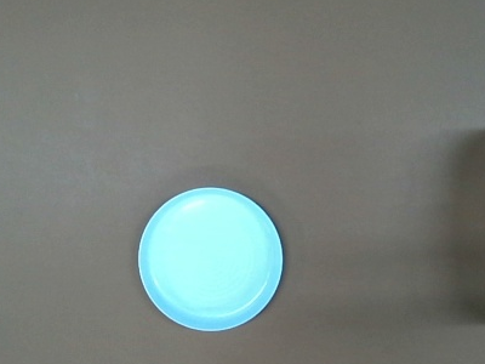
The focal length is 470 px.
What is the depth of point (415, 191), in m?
0.609
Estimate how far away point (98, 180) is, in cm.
61.6
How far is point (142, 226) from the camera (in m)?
0.619
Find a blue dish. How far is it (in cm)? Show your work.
Position in the image: (210, 259)
Edges: (138, 259), (283, 259)
Span in pixels = 283 − 138 = 145 px
Actual span ≈ 18.7 cm
Distance = focal length × actual span / span in pixels = 470 × 18.7 / 145 = 60.6 cm
